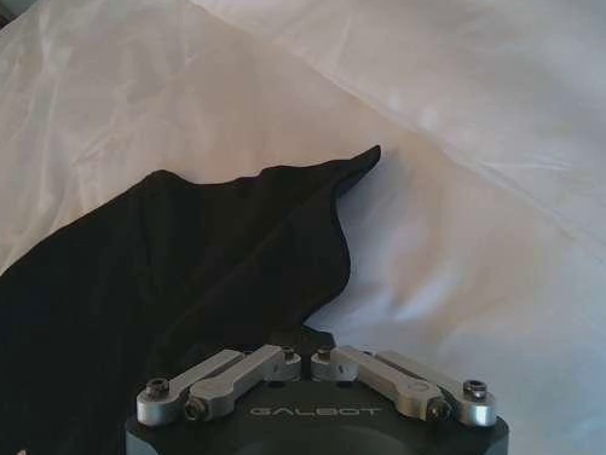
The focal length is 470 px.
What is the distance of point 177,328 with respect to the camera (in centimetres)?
26.6

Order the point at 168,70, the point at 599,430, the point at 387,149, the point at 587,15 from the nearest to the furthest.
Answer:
the point at 599,430 < the point at 587,15 < the point at 387,149 < the point at 168,70

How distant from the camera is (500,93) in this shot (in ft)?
0.715

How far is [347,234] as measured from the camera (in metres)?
0.264

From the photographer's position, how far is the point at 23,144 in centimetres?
61.9

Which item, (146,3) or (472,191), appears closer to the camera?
(472,191)

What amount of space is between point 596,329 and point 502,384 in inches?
1.51

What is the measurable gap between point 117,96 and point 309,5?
0.317m

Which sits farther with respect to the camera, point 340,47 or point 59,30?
point 59,30

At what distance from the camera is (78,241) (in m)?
0.382

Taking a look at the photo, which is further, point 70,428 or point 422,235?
point 70,428

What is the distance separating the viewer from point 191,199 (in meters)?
0.352

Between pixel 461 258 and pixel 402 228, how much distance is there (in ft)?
0.121

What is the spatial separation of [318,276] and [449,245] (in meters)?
0.069

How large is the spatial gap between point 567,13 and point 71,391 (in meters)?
0.349

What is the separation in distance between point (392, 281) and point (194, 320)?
0.112 metres

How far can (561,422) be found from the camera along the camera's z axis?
6.68 inches

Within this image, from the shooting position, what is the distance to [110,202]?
15.64 inches

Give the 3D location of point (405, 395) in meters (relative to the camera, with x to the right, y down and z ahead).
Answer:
(0.027, 0.044, 0.125)

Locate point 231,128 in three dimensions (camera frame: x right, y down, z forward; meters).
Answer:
(-0.058, -0.080, 0.380)

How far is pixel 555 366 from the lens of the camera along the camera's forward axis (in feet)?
0.581

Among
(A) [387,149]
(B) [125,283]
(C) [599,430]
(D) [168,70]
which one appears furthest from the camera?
(D) [168,70]

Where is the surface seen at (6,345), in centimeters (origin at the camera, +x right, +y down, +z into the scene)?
(-22.9, 9.1, 35.0)
